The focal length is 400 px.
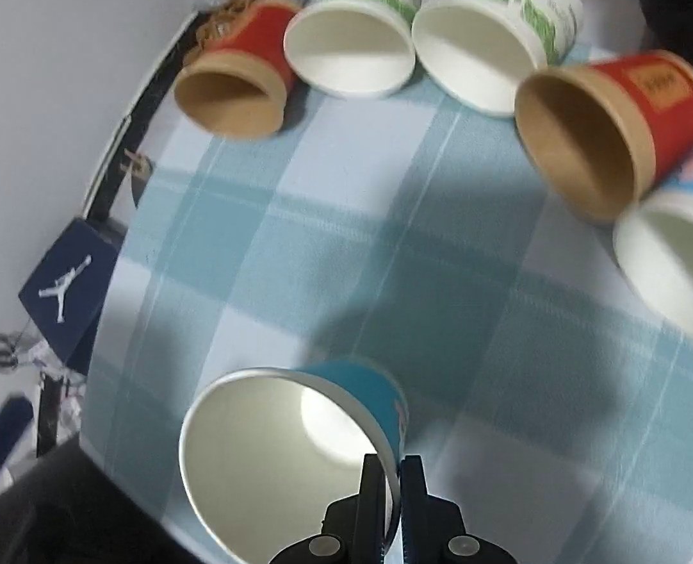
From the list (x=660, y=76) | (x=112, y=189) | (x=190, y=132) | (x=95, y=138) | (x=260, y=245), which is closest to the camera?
(x=660, y=76)

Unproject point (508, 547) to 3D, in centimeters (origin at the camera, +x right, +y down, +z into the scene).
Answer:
(7.4, 12.0, 14.0)

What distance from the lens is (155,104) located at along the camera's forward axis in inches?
38.89

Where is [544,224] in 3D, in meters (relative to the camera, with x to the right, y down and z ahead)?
(0.092, -0.031, 0.171)

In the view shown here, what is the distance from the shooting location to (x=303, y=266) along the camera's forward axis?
210 mm

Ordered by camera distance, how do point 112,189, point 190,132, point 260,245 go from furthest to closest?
point 112,189, point 190,132, point 260,245

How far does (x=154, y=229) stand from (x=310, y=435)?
19.4cm

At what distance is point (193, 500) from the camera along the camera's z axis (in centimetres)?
11.3

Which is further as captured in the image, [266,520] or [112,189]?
[112,189]

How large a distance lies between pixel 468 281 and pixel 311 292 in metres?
0.079

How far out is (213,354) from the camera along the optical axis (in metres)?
0.220

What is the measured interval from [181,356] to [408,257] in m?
0.149

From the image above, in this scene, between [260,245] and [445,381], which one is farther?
[260,245]

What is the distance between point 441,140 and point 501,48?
0.062m

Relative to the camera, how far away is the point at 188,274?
0.239 m

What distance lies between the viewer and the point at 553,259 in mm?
166

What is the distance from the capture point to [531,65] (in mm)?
145

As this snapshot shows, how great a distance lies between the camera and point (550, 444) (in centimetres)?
14.7

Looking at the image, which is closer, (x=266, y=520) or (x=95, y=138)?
(x=266, y=520)

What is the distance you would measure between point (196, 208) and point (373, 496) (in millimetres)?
220

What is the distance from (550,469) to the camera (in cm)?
14.4

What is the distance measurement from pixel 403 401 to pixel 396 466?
6.8 cm

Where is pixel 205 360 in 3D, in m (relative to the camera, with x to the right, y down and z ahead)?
(-0.085, 0.043, 0.221)
